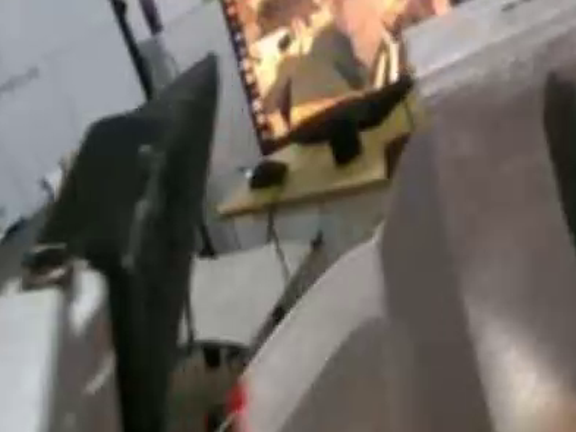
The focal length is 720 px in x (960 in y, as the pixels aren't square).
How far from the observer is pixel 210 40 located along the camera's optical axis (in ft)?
11.461

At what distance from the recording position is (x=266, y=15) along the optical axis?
1455 millimetres

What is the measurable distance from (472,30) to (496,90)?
3.2 cm

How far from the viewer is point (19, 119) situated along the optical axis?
2958 millimetres

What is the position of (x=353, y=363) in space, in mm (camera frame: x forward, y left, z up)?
(365, -34, -55)

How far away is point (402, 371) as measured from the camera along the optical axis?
1.291 ft

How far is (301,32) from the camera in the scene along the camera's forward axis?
4.711 ft

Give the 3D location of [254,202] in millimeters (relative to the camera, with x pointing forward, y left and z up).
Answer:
(1672, 75, 26)

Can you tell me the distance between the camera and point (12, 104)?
2942 mm

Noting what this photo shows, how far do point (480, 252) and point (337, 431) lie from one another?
0.160 metres

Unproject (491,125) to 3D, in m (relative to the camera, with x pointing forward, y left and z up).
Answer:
(0.441, -0.129, 0.043)

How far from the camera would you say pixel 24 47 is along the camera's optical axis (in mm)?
2981

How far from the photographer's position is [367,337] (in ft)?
1.207

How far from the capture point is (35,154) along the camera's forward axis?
9.761 feet
